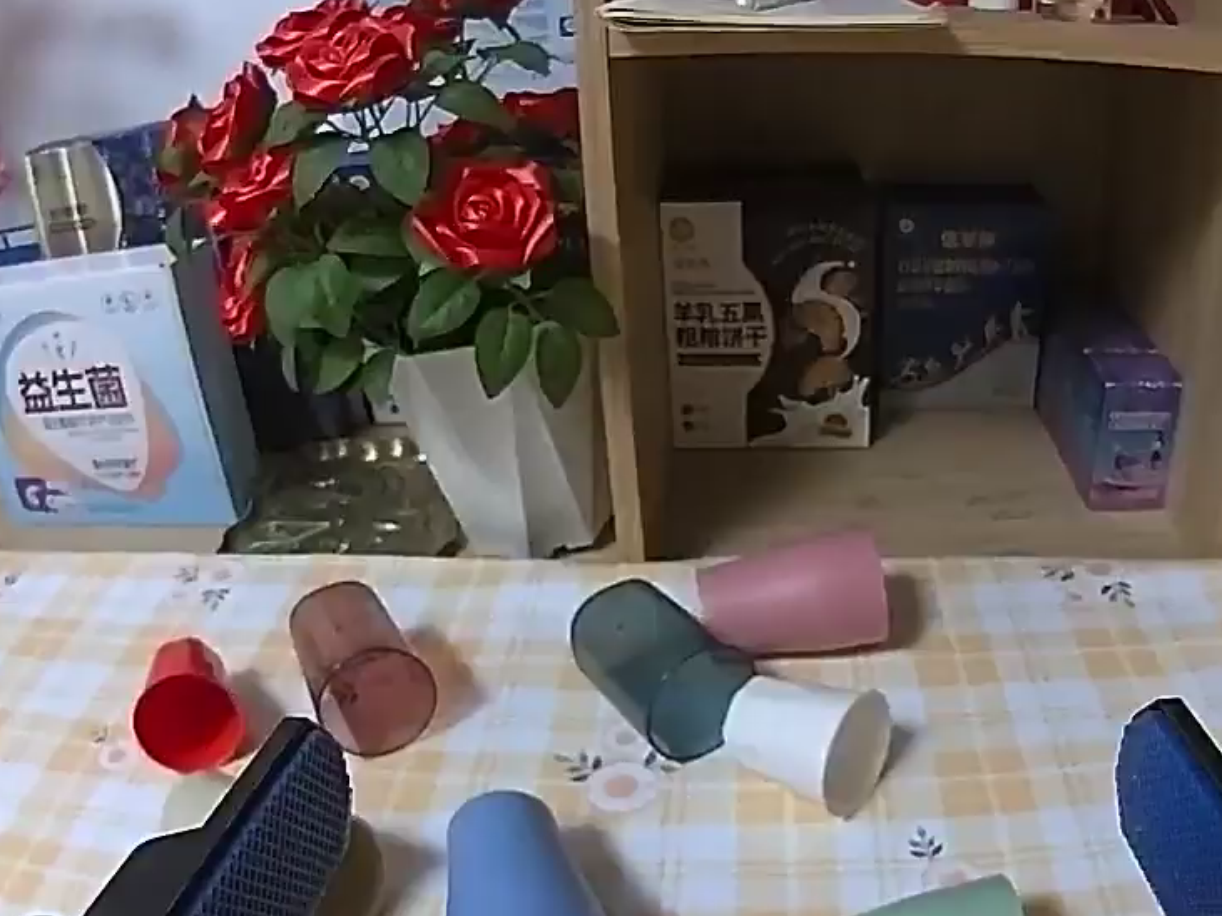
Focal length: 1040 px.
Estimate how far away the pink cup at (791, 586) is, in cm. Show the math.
Physical size ≈ 6.4 cm
Opposite edges: (787, 548), (800, 654)
Size in the image = sqrt((800 - 787)^2 + (654 - 548)^2) = 107 px
Distance from the camera = focal length * physical size / size in the image = 1040 * 6.4 / 107 = 62.2 cm
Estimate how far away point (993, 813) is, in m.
0.500
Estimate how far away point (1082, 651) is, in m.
0.613
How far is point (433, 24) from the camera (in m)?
0.561
